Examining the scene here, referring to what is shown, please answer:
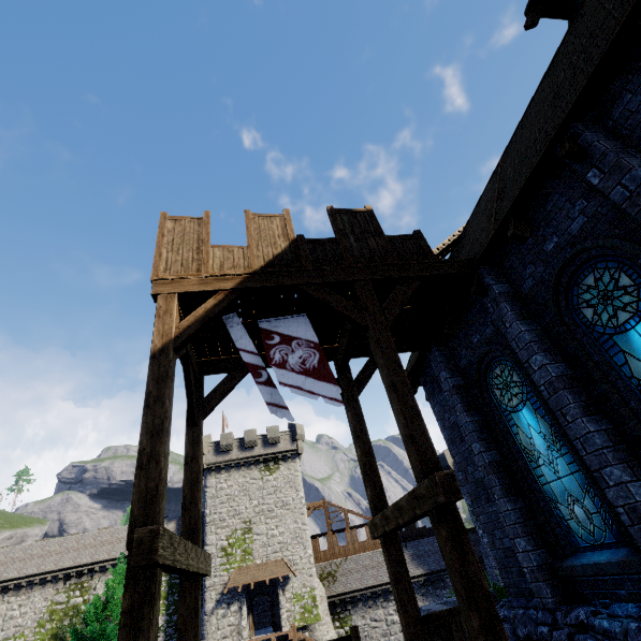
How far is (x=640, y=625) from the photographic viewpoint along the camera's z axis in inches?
198

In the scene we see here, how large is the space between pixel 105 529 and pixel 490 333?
41530mm

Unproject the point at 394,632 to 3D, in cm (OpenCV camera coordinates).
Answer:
(643, 2746, 3094)

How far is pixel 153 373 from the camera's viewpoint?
5.38 m

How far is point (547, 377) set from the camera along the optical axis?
6.12 meters

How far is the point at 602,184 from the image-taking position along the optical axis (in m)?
4.85

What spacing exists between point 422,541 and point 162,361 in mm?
37259

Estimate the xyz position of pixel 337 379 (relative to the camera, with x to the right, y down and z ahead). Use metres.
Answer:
(0.42, 1.54, 9.04)

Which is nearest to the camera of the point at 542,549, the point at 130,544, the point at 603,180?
the point at 130,544

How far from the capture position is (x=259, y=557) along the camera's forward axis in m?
32.0

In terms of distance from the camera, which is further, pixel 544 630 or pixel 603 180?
pixel 544 630

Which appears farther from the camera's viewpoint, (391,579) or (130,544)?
(391,579)

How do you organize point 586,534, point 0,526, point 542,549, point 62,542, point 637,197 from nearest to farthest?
1. point 637,197
2. point 586,534
3. point 542,549
4. point 62,542
5. point 0,526

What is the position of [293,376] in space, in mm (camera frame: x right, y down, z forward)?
(-498, 992, 6155)

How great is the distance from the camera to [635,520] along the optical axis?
16.1 feet

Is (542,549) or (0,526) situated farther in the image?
(0,526)

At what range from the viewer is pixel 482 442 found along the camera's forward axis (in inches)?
326

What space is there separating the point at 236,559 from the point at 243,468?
7.82 m

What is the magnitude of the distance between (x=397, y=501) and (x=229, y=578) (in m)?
33.5

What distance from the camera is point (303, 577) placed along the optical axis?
3157 cm

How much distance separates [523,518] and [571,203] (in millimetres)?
6314

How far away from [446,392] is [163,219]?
8.30 meters

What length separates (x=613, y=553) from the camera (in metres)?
5.69
